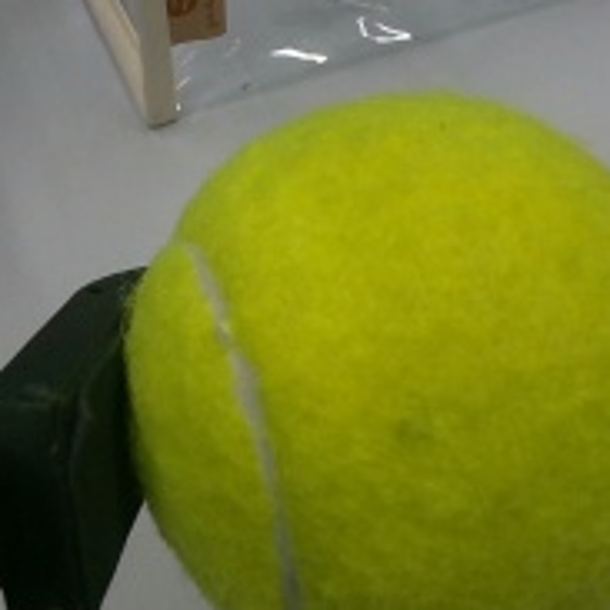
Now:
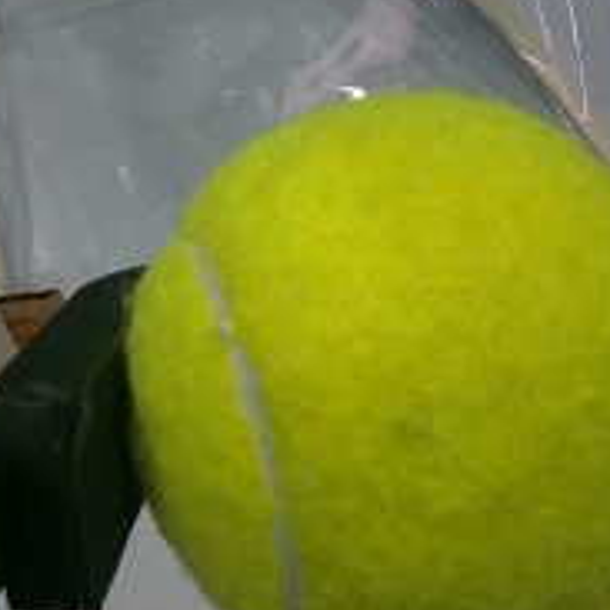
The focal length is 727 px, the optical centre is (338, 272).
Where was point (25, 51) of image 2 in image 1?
out of view
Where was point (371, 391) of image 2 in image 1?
moved
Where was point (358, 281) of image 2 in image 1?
moved
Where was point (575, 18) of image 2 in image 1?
out of view
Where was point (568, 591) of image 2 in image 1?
on the gripper
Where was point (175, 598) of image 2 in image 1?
hidden
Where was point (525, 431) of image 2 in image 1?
moved
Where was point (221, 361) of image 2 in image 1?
moved
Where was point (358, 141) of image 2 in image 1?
moved
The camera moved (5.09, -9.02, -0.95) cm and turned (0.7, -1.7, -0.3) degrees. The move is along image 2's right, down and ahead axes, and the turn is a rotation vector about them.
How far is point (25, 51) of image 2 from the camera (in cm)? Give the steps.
In image 1: out of view, so can't triangulate
Depth: about 33.7 cm
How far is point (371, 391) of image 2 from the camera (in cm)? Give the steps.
In image 1: it moved, so can't triangulate
Depth: about 6.1 cm
